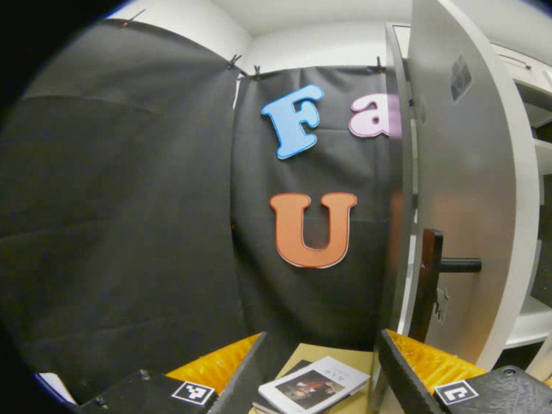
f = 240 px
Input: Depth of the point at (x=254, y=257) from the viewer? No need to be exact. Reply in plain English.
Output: I'd estimate 942mm.
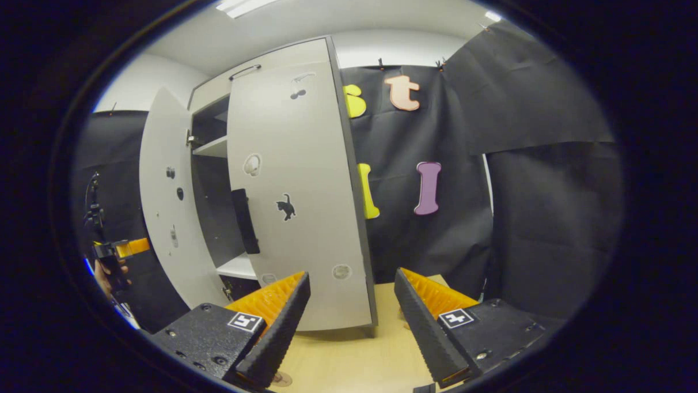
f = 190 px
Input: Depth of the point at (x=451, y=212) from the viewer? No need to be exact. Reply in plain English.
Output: I'd estimate 869mm.
